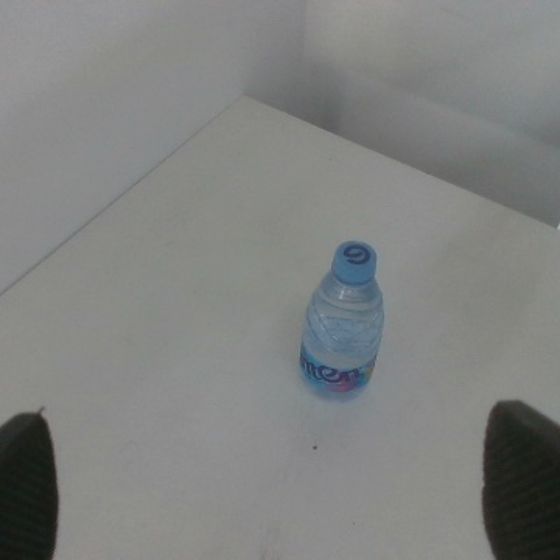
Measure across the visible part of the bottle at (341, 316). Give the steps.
Real span ~ 6.1 cm
Edge pixels: (306, 311), (383, 323)
Span in pixels = sqrt((383 - 306)**2 + (323 - 311)**2) = 78 px
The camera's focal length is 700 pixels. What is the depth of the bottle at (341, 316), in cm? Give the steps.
Depth = focal length * real span / span in pixels = 700 * 6.1 / 78 = 54.7 cm
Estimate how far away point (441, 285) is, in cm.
70.6
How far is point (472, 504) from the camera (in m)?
0.56
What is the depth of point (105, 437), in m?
0.61
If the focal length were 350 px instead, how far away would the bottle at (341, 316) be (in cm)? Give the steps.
Depth = focal length * real span / span in pixels = 350 * 6.1 / 78 = 27.4 cm
